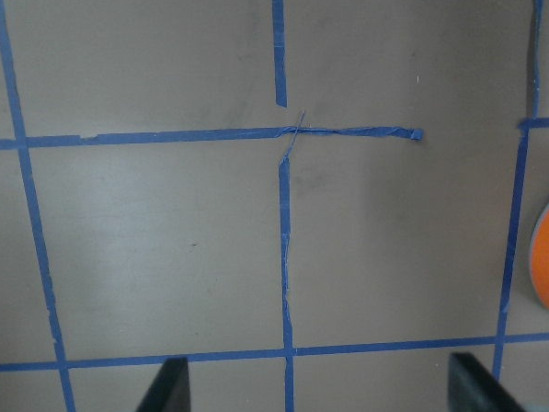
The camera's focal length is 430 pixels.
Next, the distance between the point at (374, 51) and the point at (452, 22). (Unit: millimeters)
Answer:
75 millimeters
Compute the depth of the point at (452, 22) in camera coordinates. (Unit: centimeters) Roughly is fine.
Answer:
39 centimeters
